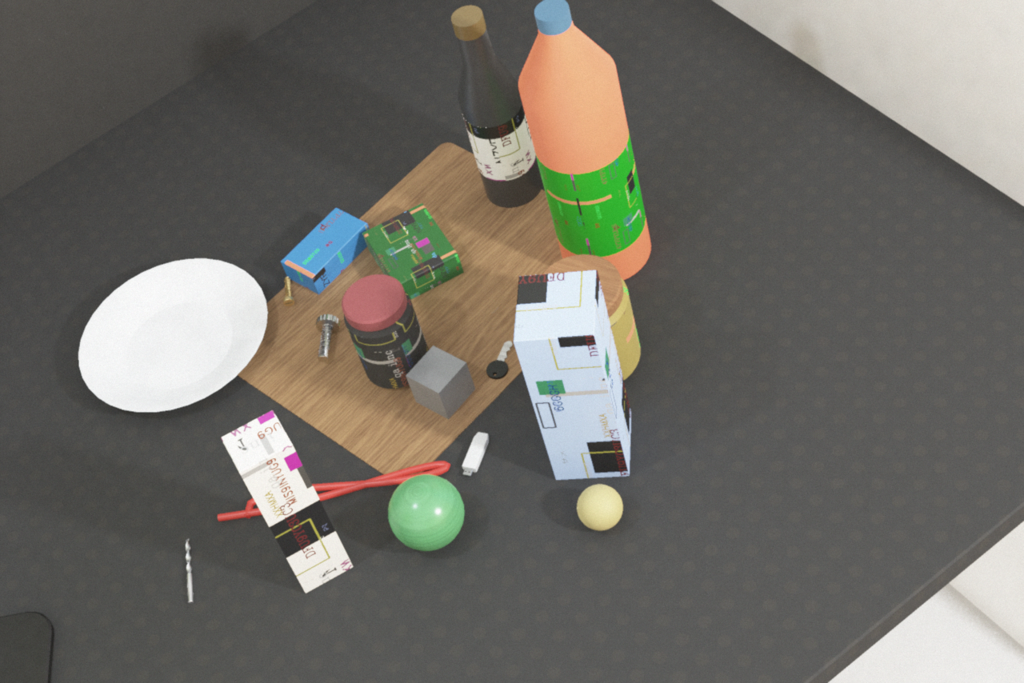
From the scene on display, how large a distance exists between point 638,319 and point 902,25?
1.221 ft

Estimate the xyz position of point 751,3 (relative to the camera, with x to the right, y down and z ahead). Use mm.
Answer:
(255, -359, 1869)

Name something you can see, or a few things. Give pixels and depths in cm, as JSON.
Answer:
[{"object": "box", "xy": [574, 373], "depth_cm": 145.0}]

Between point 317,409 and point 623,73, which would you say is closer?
point 317,409

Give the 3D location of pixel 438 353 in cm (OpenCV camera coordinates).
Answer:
(-6.8, 1.1, 163.9)

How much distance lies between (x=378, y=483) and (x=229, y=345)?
9.76 inches

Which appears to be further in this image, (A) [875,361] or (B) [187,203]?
(B) [187,203]

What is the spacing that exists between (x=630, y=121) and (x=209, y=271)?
18.30 inches

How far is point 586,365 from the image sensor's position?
1441 millimetres

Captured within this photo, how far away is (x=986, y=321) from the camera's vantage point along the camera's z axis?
62.70 inches

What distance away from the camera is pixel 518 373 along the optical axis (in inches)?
65.29

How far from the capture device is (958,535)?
1.461 metres

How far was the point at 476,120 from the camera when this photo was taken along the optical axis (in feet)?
5.594

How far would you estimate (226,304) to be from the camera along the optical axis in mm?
1779

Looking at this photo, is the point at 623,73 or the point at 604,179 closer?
the point at 604,179

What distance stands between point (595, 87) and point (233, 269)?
46.4 centimetres

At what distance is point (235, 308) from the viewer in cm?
177.0

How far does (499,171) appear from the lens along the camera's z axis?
1755mm
